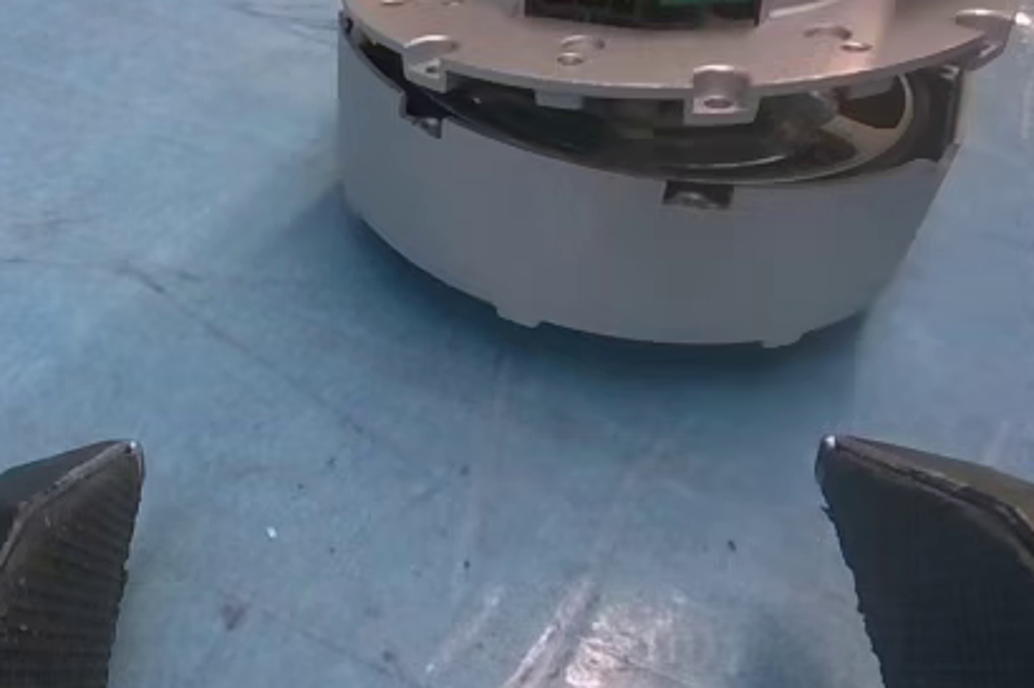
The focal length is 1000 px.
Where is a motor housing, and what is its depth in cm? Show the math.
Pixel: (649, 240)
Edges: (339, 169), (1009, 34)
Apparent span = √((1009 − 339)² + (169 − 34)²) = 683 px
Real span ≈ 8.2 cm
Depth = focal length × real span ÷ apparent span = 1000 × 8.2 ÷ 683 = 12.0 cm
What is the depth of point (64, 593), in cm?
8.3
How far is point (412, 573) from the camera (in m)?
0.112
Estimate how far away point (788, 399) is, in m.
0.135
